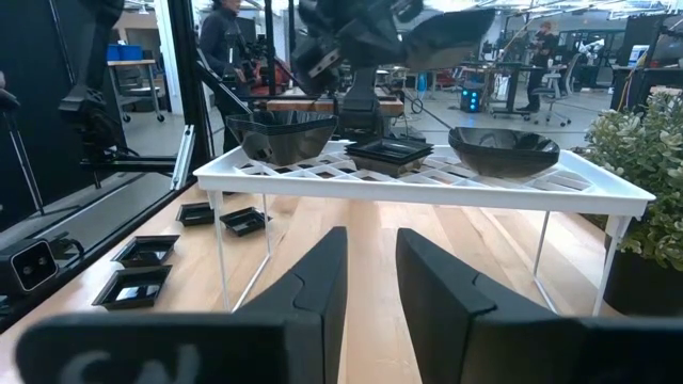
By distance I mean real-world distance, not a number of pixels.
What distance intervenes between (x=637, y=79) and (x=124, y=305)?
14.318 ft

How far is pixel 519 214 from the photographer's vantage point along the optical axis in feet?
1.88

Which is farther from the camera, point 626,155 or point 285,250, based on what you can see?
point 285,250

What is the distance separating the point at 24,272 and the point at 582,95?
480.7 cm

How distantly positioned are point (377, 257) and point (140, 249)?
306mm

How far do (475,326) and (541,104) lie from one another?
182.94 inches

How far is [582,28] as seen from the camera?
3.68m

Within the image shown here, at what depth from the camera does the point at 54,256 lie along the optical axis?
0.42 meters

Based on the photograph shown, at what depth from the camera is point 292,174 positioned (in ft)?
0.99

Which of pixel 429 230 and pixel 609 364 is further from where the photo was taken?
pixel 429 230

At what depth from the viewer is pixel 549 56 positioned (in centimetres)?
380.3

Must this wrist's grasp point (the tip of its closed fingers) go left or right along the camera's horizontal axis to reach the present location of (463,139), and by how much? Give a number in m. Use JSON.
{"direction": "right", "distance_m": 0.106}

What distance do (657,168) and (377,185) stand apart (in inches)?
10.23

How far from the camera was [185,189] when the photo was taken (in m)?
0.67

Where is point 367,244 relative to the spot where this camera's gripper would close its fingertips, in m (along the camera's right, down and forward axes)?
(0.025, 0.053, 0.373)

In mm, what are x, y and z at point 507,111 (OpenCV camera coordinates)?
(1872, -928, 3908)

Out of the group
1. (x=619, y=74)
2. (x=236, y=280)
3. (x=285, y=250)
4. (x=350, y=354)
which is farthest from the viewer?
(x=619, y=74)

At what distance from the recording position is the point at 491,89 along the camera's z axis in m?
3.92

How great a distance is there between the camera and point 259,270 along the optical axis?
41.8cm

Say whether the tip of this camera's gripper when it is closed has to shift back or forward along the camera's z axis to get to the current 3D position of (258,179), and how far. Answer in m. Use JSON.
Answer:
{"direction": "forward", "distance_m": 0.177}

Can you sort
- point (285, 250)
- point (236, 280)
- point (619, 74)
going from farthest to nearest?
1. point (619, 74)
2. point (285, 250)
3. point (236, 280)

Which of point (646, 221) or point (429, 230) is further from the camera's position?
point (429, 230)

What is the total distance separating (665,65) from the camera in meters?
3.13

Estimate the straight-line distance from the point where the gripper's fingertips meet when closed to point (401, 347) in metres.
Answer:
0.24

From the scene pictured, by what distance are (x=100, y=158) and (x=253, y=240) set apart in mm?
457

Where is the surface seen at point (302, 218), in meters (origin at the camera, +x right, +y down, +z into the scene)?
(-0.063, 0.040, 0.556)

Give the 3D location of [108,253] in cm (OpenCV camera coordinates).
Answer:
(-30.8, 7.9, 45.3)
